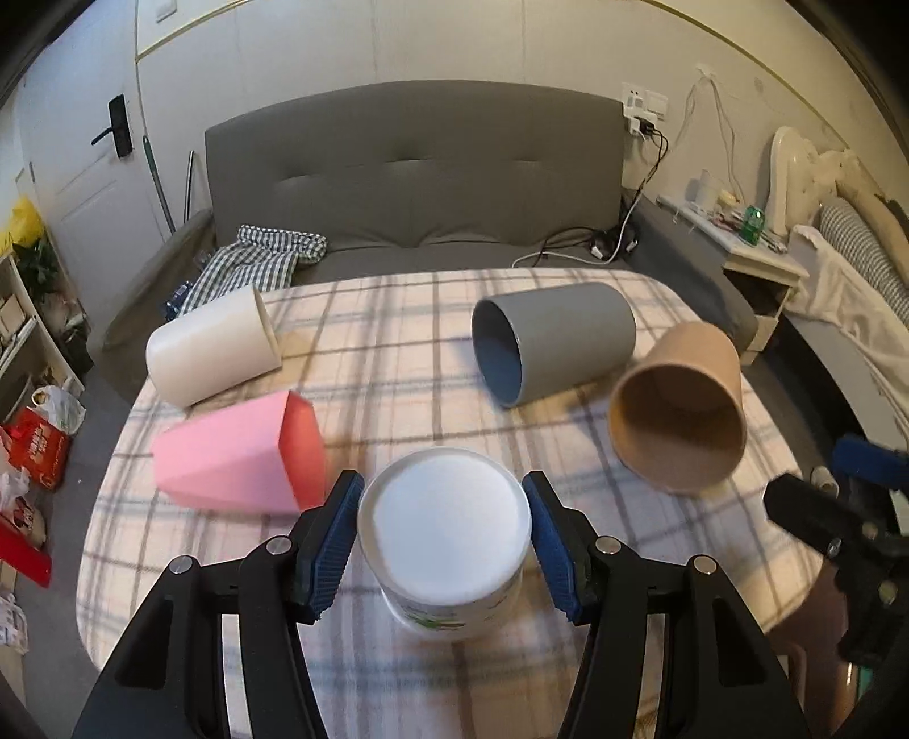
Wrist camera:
The grey cup at pixel column 544, row 342 has a width of 0.06 m.
Looking through the camera, the grey cup at pixel column 544, row 342 is about 0.19 m away.
The range from the camera to the tan cup at pixel column 676, row 419 is 0.21 m.
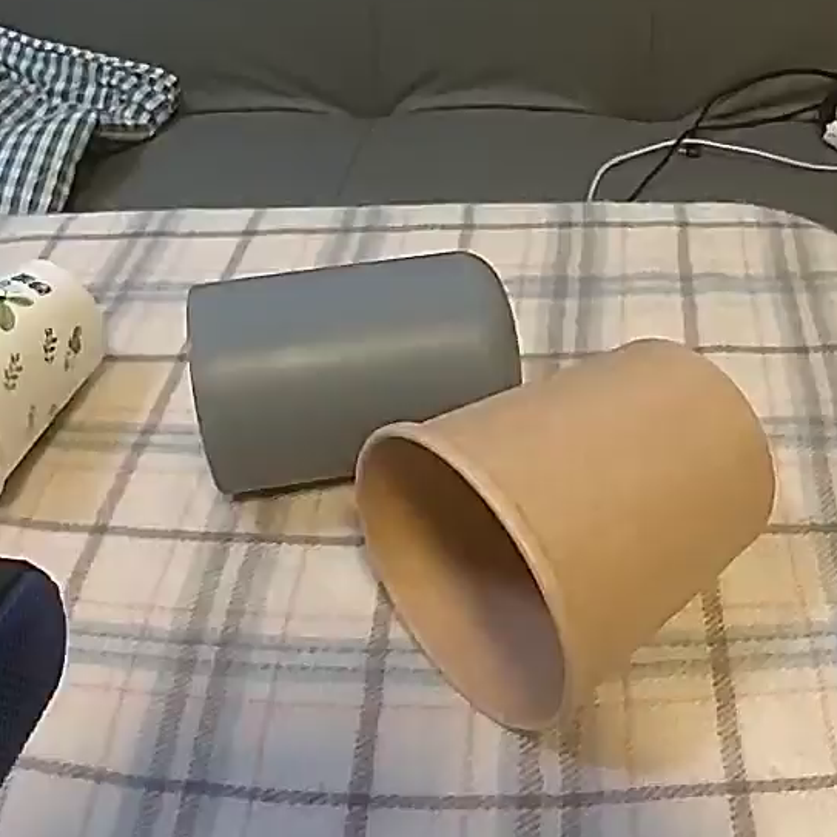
The tan cup at pixel column 544, row 524 has a width of 0.07 m.
Looking through the camera, the tan cup at pixel column 544, row 524 is about 0.20 m away.
The range from the camera to the grey cup at pixel column 296, row 356 is 0.28 m.
